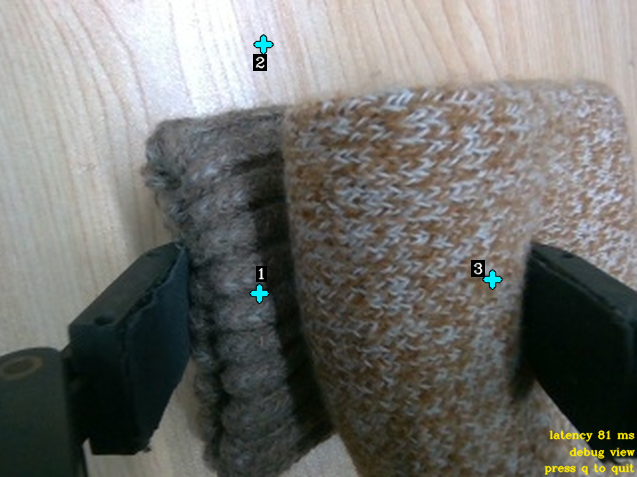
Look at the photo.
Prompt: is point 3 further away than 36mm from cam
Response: Yes.

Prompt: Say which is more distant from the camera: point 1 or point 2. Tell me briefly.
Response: Looking at point 1 and point 2, the one further back is point 2.

